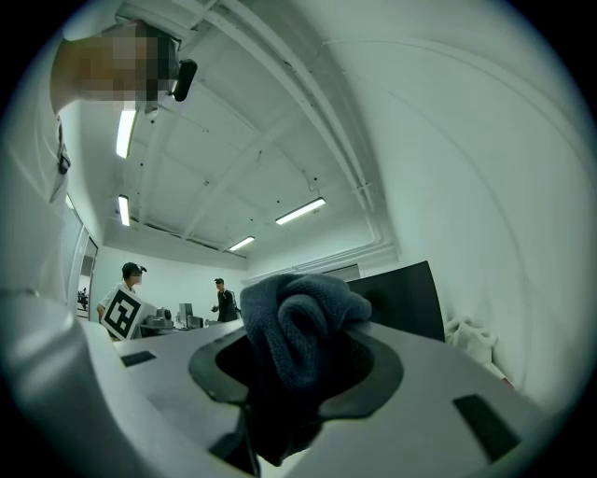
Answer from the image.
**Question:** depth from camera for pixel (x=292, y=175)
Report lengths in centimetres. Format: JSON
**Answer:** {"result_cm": 269}

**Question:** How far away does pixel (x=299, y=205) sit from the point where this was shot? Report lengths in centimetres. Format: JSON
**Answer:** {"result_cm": 356}

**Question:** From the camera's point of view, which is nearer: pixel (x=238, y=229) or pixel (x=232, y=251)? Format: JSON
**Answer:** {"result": "pixel (x=238, y=229)"}

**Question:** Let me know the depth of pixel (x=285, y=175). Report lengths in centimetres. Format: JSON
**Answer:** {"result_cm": 265}

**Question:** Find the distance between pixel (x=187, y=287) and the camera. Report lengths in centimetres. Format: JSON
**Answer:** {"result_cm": 355}

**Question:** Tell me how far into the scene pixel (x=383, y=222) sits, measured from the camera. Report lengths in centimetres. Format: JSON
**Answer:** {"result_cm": 299}

